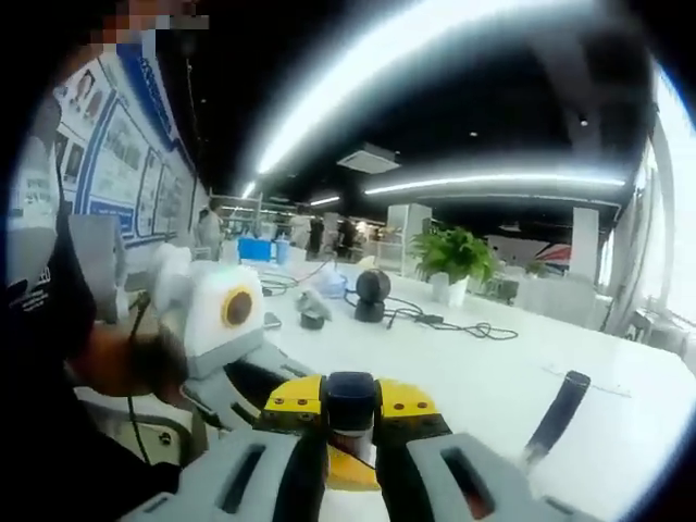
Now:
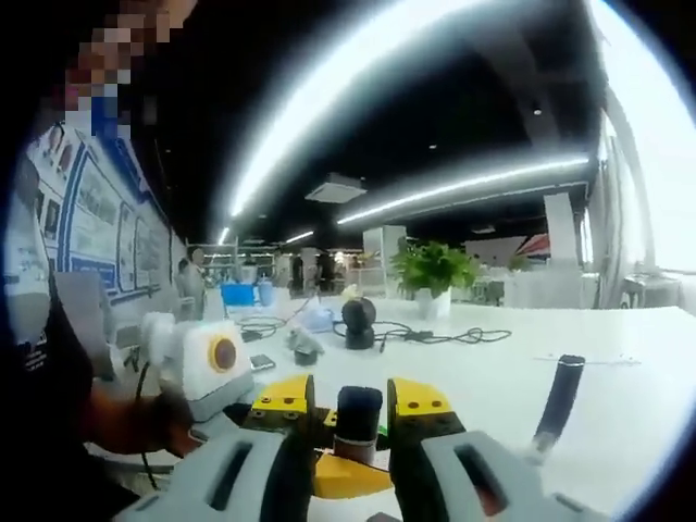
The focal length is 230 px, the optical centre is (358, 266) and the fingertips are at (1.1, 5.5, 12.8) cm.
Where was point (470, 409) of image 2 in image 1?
[468, 404]
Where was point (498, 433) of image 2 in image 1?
[488, 436]
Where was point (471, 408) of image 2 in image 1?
[469, 403]
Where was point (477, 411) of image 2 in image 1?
[475, 408]
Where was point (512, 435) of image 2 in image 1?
[503, 440]
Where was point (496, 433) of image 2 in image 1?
[485, 436]
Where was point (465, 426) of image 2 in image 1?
[452, 429]
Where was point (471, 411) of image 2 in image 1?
[469, 407]
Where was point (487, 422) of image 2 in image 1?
[481, 421]
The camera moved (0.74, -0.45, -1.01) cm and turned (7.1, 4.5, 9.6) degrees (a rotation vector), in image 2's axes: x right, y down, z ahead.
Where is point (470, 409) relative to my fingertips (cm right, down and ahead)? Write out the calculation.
In image 1: (468, 404)
Lens distortion: too large to triangulate
Depth ≈ 26.3 cm
Right of the camera ≈ 16.5 cm
Down from the camera ≈ 21.2 cm
From the fingertips = (right, down, depth) - fingertips = (16.5, 21.2, 26.3) - (1.1, 5.5, 12.8) = (15.4, 15.7, 13.5) cm
Between the fingers? no
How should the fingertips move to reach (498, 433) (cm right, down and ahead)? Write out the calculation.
In image 1: (488, 436)
Lens distortion: too large to triangulate
Depth ≈ 19.2 cm
Right of the camera ≈ 17.7 cm
Down from the camera ≈ 21.2 cm
From the fingertips = (right, down, depth) - fingertips = (17.7, 21.2, 19.2) - (1.1, 5.5, 12.8) = (16.6, 15.7, 6.4) cm
Between the fingers? no
